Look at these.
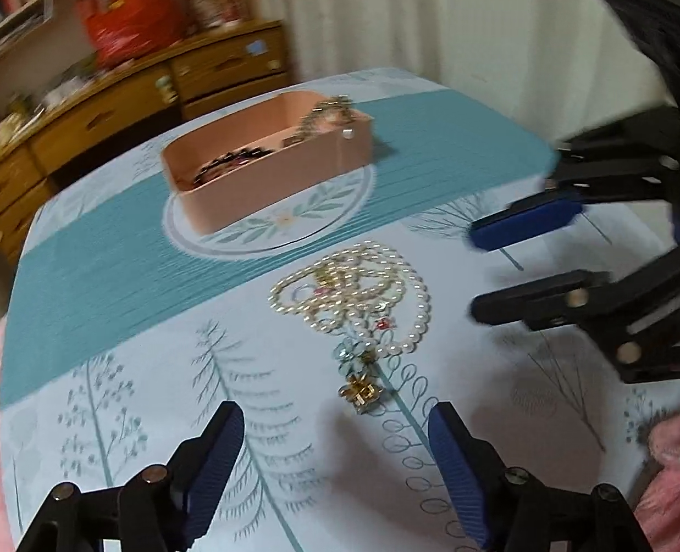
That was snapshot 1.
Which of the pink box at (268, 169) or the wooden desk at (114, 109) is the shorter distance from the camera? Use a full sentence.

In the depth comparison of the pink box at (268, 169) and the wooden desk at (114, 109), the closer one is the pink box.

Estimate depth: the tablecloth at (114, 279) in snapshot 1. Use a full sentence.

The camera's distance to the tablecloth at (114, 279) in snapshot 1 comes out to 24.7 centimetres.

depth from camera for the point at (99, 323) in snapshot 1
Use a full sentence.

Relative to the camera, the point at (99, 323) in snapshot 1 sits at a depth of 21.9 centimetres.

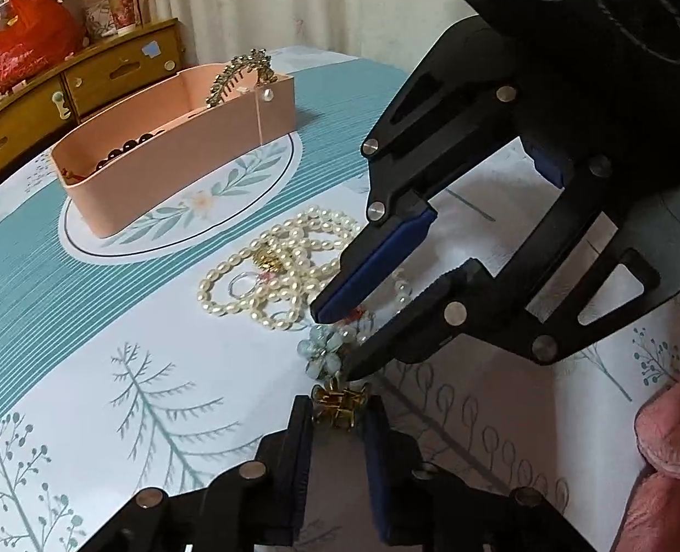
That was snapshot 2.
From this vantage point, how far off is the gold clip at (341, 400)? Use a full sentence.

The camera is separated from the gold clip at (341, 400) by 11.8 centimetres.

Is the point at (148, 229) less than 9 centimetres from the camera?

No.

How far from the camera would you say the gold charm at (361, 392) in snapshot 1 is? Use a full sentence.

The z-distance from the camera to the gold charm at (361, 392) in snapshot 1 is 16.3 centimetres.

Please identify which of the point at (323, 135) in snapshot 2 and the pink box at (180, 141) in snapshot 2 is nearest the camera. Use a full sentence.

Comparing the point at (323, 135) in snapshot 2 and the pink box at (180, 141) in snapshot 2, the smaller distance from the camera belongs to the pink box at (180, 141) in snapshot 2.

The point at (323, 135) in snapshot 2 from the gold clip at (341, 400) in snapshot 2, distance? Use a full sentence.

The vector from the point at (323, 135) in snapshot 2 to the gold clip at (341, 400) in snapshot 2 has a length of 21.0 centimetres.

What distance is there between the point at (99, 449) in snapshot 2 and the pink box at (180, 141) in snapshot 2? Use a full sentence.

The real-world distance between the point at (99, 449) in snapshot 2 and the pink box at (180, 141) in snapshot 2 is approximately 18.0 centimetres.

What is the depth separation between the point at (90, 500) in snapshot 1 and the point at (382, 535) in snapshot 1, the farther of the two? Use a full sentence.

The distance from the camera to the point at (382, 535) in snapshot 1 exceeds that to the point at (90, 500) in snapshot 1 by 7.0 centimetres.

